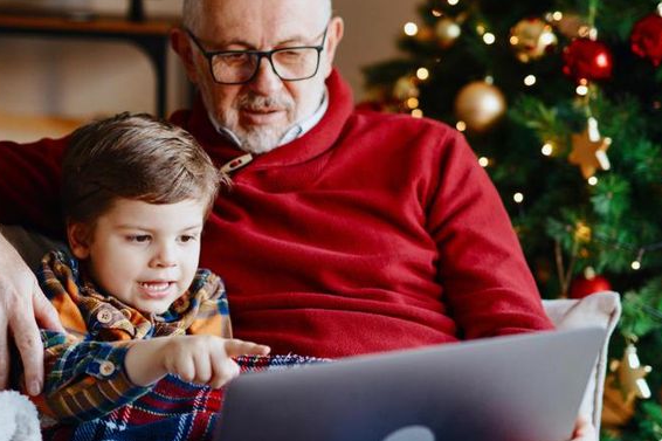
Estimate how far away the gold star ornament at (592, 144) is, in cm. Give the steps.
Endpoints: (589, 117), (589, 179)
True span: about 11.6 cm
Span in pixels = 179 - 117 = 62 px
Focal length: about 1110 px
Distance = focal length * true span / span in pixels = 1110 * 11.6 / 62 = 207.7 cm
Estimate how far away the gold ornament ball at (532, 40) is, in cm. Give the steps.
Endpoints: (512, 49), (552, 27)
True span: about 8.9 cm
Span in pixels = sqrt((552 - 512)^2 + (49 - 27)^2) = 46 px
Distance = focal length * true span / span in pixels = 1110 * 8.9 / 46 = 214.8 cm
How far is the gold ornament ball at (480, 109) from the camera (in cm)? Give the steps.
Endpoints: (454, 105), (506, 105)
True span: about 10.4 cm
Span in pixels = 506 - 454 = 52 px
Distance = focal length * true span / span in pixels = 1110 * 10.4 / 52 = 222.0 cm
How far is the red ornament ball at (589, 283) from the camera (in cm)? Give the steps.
Endpoints: (567, 295), (610, 283)
True span: about 8.5 cm
Span in pixels = sqrt((610 - 567)^2 + (295 - 283)^2) = 45 px
Distance = focal length * true span / span in pixels = 1110 * 8.5 / 45 = 209.7 cm
